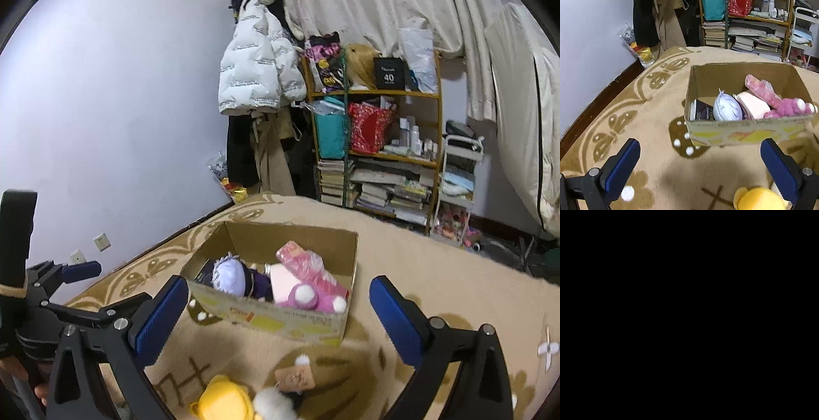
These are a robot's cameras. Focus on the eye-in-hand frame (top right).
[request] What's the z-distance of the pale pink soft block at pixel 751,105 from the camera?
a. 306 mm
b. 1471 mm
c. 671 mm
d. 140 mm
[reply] a.
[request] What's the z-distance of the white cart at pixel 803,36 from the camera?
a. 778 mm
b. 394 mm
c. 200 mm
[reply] a.
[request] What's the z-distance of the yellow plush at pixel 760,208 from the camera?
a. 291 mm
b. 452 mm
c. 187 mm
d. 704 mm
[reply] c.
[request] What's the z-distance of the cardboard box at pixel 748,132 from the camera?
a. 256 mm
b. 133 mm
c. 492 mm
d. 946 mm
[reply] a.
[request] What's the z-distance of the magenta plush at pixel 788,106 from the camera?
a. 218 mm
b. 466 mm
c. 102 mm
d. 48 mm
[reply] a.
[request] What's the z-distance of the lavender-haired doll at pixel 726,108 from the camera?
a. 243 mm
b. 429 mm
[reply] a.
